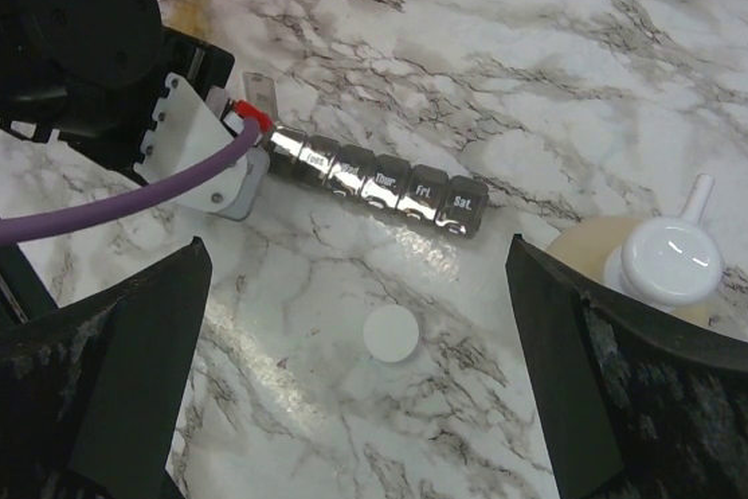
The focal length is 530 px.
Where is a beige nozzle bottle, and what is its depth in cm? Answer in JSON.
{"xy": [664, 258], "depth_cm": 16.7}
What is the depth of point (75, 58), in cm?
18.9
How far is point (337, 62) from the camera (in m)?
0.450
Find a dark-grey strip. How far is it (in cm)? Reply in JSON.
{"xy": [375, 187], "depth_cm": 37.9}
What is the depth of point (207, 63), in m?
0.300
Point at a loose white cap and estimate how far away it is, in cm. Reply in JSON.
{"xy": [391, 334], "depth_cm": 35.6}
